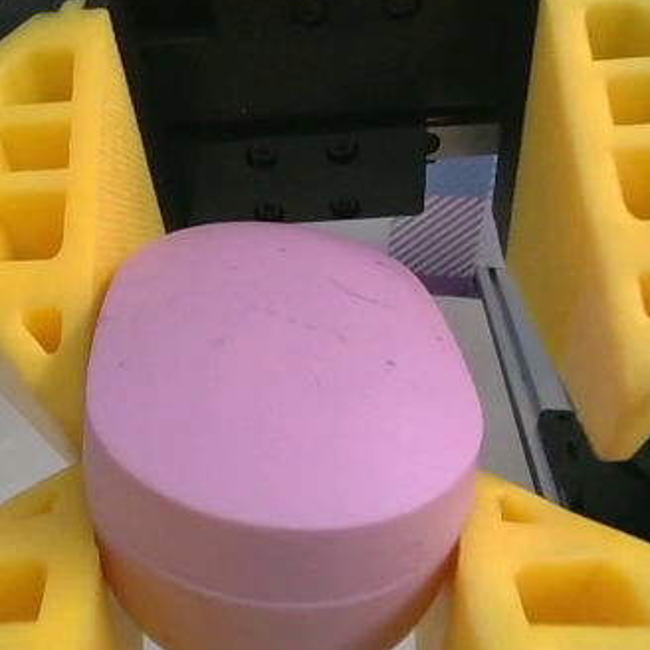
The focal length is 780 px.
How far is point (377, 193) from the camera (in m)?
0.160
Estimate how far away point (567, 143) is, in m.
0.098
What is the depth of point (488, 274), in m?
0.771
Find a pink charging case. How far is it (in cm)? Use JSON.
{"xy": [282, 434], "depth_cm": 6.5}
